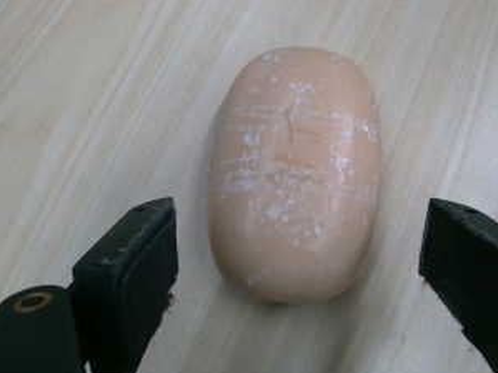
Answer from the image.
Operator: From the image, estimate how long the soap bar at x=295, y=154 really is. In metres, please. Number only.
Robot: 0.089
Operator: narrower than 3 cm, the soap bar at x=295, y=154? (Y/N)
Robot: N
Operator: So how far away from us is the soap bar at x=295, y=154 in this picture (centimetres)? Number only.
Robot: 11.6
